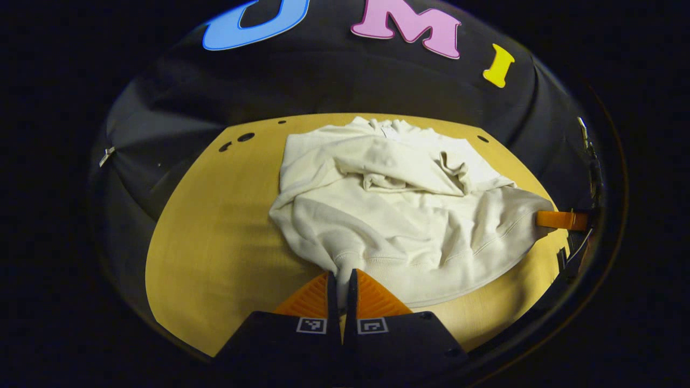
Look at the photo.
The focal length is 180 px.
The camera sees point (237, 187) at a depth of 28 cm.
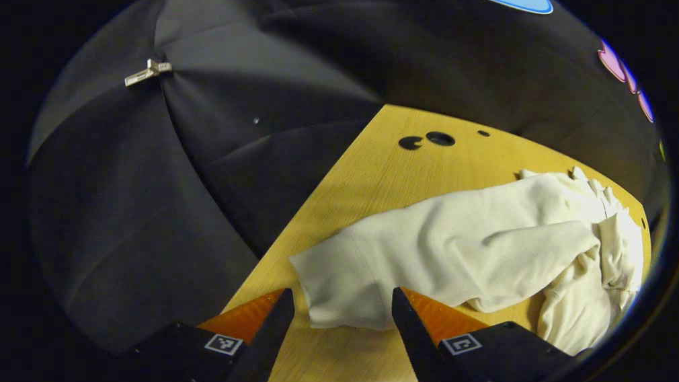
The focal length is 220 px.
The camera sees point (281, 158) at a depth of 51 cm.
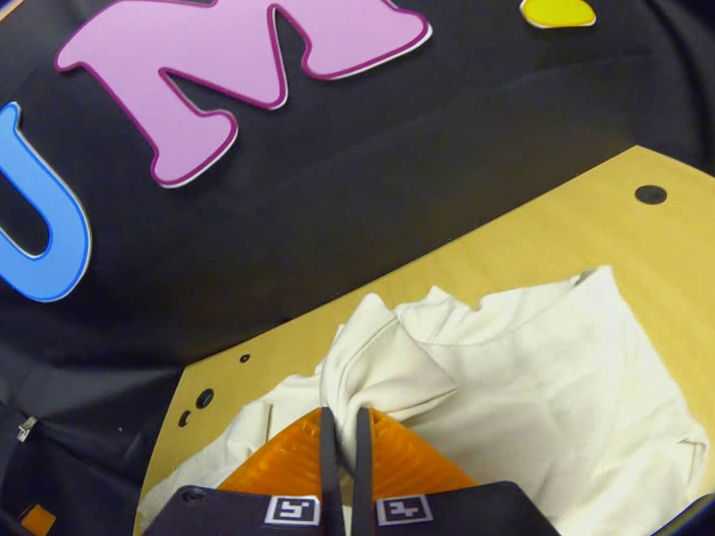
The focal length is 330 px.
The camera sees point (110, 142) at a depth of 24 cm.
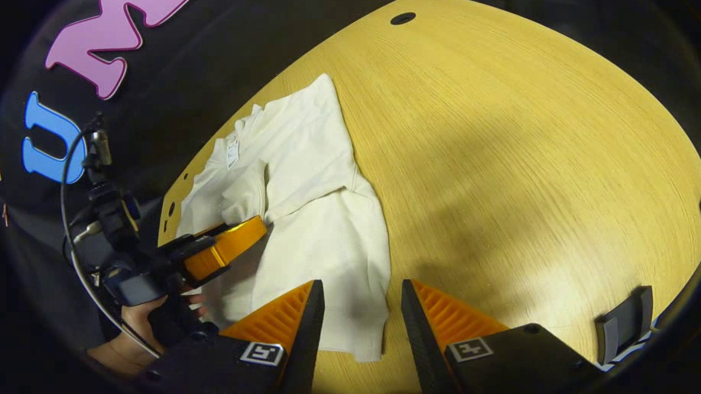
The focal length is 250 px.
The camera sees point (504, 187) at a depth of 18 cm.
